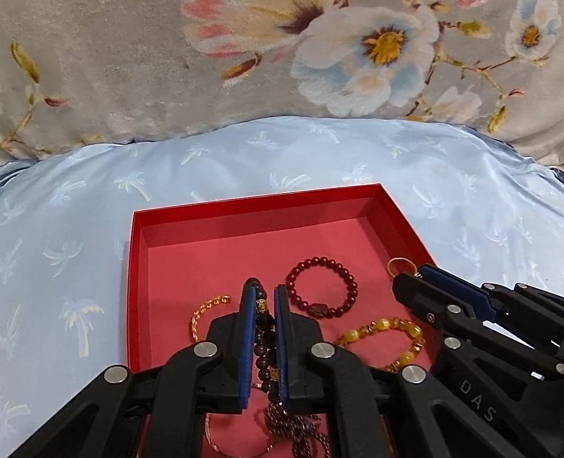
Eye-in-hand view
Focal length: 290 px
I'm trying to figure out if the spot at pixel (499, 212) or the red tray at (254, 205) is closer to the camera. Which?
The red tray at (254, 205).

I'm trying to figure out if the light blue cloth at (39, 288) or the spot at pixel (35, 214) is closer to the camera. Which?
The light blue cloth at (39, 288).

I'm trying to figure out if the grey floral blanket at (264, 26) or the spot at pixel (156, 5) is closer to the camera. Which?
The spot at pixel (156, 5).

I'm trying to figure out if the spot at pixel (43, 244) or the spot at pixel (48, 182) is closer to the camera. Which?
The spot at pixel (43, 244).

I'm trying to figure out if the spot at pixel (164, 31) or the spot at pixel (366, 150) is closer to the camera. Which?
The spot at pixel (164, 31).

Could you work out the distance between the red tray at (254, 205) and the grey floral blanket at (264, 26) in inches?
8.5in.

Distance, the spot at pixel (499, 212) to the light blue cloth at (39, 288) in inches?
22.5in.

